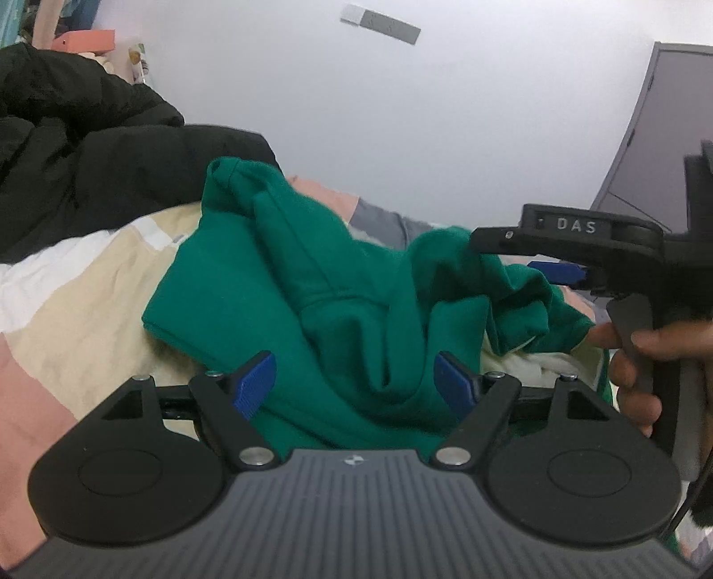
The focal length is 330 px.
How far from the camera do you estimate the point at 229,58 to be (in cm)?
116.4

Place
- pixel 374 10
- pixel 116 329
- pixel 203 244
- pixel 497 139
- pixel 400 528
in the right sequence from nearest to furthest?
1. pixel 400 528
2. pixel 116 329
3. pixel 203 244
4. pixel 374 10
5. pixel 497 139

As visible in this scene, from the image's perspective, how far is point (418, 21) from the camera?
1103 millimetres

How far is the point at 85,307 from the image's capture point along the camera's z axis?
0.658ft

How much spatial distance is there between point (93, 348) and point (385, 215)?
51.2cm

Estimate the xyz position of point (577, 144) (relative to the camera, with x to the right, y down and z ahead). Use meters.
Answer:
(1.146, -0.734, 1.373)

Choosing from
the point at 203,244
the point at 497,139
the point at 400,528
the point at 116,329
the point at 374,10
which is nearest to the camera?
the point at 400,528

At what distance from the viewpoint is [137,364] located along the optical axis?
0.184 metres

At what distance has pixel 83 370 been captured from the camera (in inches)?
6.26

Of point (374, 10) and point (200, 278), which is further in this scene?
point (374, 10)

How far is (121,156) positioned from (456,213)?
4.964 feet

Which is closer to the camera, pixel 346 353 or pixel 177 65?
pixel 346 353

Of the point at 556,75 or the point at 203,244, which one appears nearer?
the point at 203,244

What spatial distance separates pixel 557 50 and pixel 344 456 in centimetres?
186.1

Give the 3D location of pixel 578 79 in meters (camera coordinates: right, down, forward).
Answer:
(1.109, -1.044, 1.183)

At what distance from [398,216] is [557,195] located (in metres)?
1.385

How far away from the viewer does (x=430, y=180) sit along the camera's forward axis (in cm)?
150.3

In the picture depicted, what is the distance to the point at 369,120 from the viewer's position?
135.8 centimetres

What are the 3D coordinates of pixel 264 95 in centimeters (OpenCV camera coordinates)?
(-43.5, -84.1, 127.6)

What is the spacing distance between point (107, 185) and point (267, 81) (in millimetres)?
1248

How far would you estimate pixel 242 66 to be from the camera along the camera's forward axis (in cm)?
119.1

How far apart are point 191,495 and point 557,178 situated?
1884 millimetres

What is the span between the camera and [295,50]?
1.173 m
